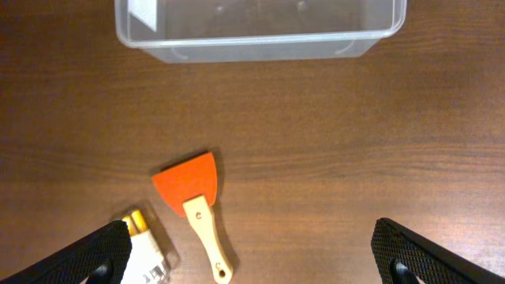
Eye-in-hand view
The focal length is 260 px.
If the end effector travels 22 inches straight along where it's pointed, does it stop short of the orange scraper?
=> No
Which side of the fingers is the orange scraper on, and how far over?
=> 3.8 inches to the left
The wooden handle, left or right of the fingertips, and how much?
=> 3.0 inches to the left
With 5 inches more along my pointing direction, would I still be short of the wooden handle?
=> Yes
